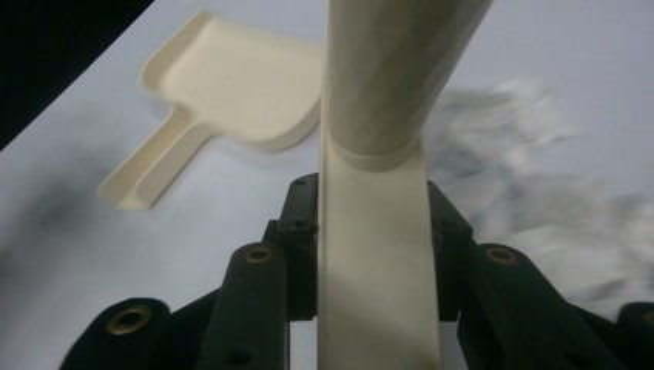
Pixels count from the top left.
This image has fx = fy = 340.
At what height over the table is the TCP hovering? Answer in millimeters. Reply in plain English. I'd estimate 74 mm.
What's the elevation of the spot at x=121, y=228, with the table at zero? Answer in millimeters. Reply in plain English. Its height is 0 mm.
